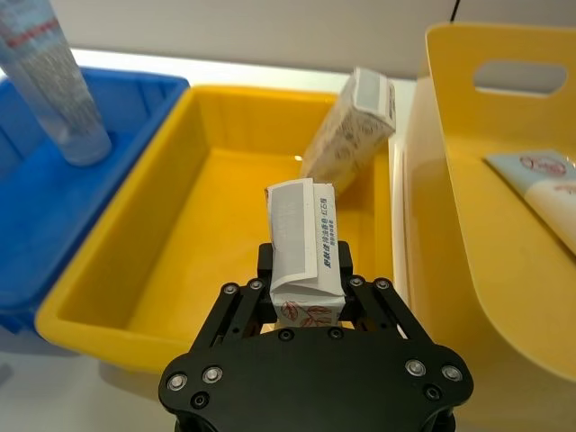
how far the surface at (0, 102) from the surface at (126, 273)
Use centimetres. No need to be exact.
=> Roughly 22cm.
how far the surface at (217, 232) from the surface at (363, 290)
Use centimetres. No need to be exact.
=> Roughly 17cm.
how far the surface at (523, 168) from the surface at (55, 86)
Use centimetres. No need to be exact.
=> Roughly 40cm.
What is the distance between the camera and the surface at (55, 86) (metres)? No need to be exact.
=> 0.26m, roughly.
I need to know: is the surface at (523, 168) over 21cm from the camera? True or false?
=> true
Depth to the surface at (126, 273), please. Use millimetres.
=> Somewhere near 233mm.
